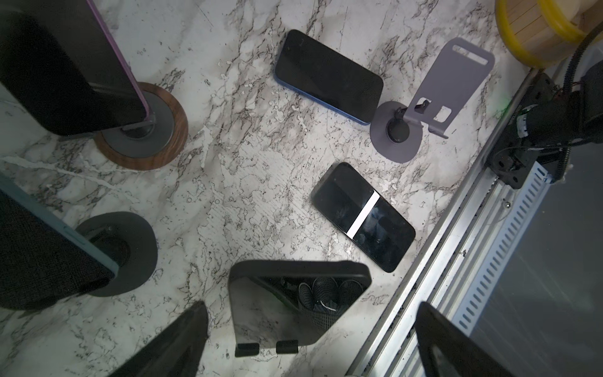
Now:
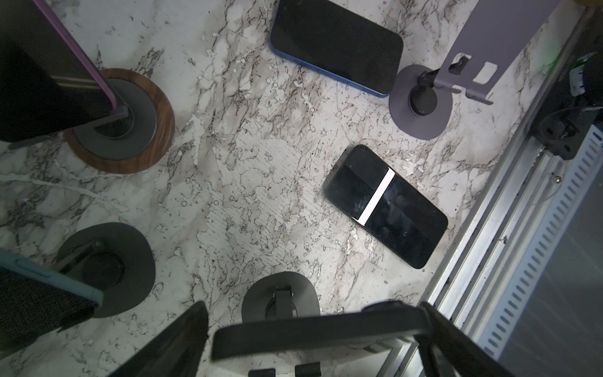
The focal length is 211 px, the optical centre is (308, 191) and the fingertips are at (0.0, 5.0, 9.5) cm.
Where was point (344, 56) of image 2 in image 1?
[334, 89]
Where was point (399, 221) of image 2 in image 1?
[374, 229]
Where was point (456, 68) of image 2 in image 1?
[421, 108]
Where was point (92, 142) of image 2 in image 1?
[115, 140]
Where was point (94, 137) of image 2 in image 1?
[117, 137]
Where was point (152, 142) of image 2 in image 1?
[167, 146]
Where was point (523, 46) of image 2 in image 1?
[472, 96]
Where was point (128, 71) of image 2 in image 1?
[153, 85]
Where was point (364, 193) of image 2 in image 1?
[345, 204]
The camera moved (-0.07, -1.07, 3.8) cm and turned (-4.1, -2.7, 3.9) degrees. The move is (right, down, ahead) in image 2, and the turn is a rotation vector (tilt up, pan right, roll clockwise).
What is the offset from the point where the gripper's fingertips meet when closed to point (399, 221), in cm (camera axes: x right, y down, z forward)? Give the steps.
Match in image 1: (374, 229)
Lens distortion: small
With the camera's turn undone = (374, 229) rotated by (4.1, 2.7, -3.9) degrees = (386, 209)
Parallax in x = 386 - 399 = -13 px
Pixels from centre = 386 - 308 = 78 px
Depth = (focal length * move right - pixels from centre * move ahead) / parallax = (211 * (-0.07) - 78 * 3.8) / (-13) = (-14.77 - 296.4) / (-13) = -311.17 / (-13) = 23.9 cm
Right of the camera ≈ 10.4 cm
Down from the camera ≈ 3.1 cm
From the fingertips = (right, down, depth) - fingertips = (10.4, 3.1, 23.9) - (0.0, 5.0, 9.5) = (10.4, -1.9, 14.4) cm
Between the fingers? no
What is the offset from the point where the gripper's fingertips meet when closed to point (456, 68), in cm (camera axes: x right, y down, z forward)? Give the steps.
Match in image 1: (421, 108)
Lens distortion: small
With the camera's turn undone = (421, 108) rotated by (4.1, 2.7, -3.9) degrees = (431, 79)
Parallax in x = 431 - 456 = -25 px
Pixels from centre = 431 - 308 = 123 px
Depth = (focal length * move right - pixels from centre * move ahead) / parallax = (211 * (-0.07) - 123 * 3.8) / (-25) = (-14.77 - 467.4) / (-25) = -482.17 / (-25) = 19.3 cm
Right of the camera ≈ 13.6 cm
Down from the camera ≈ -10.6 cm
From the fingertips = (right, down, depth) - fingertips = (13.6, -10.6, 19.3) - (0.0, 5.0, 9.5) = (13.6, -15.6, 9.8) cm
Between the fingers? no
